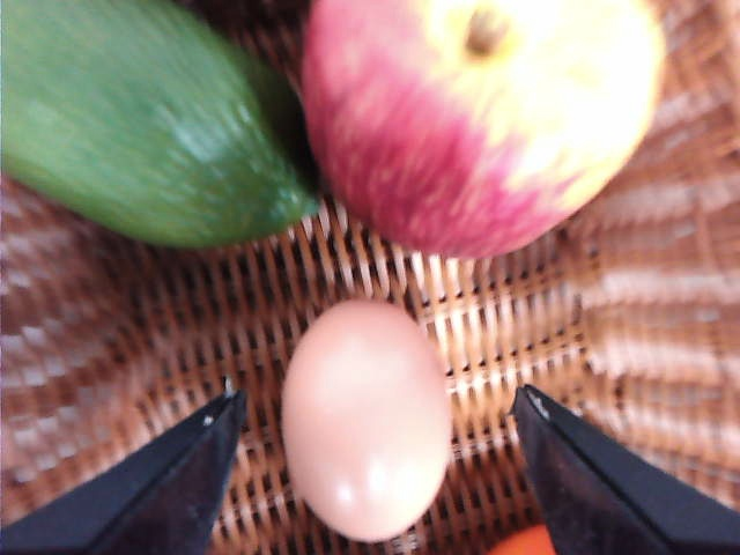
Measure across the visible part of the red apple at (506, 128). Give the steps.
True size ≈ 6.3 cm
Endpoints: (308, 128), (646, 128)
Apparent size = 646 − 308 = 338 px
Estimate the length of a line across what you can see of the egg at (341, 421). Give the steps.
True size ≈ 4.1 cm
Endpoints: (282, 421), (450, 421)
Apparent size = 450 − 282 = 168 px
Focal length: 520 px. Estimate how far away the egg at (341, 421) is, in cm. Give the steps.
Distance = focal length × true size / apparent size = 520 × 4.1 / 168 = 12.7 cm
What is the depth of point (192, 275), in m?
0.152
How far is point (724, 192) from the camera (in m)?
0.116
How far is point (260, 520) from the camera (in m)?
0.161
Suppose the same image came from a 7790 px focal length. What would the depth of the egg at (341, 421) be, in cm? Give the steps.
Distance = focal length × true size / apparent size = 7790 × 4.1 / 168 = 190.1 cm
